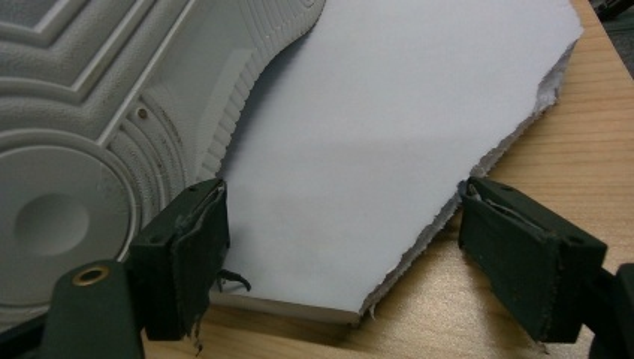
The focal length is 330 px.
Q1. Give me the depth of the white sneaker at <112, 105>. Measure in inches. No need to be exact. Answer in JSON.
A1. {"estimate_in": 3}

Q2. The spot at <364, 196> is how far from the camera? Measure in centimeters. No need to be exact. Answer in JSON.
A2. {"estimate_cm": 10}

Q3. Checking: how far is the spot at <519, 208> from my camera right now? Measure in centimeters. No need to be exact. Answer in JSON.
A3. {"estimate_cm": 7}

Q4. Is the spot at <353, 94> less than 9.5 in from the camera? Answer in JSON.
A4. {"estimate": true}

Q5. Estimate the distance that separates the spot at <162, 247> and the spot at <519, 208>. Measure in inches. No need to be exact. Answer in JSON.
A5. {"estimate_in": 3}

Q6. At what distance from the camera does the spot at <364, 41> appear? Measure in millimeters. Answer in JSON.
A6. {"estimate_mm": 153}

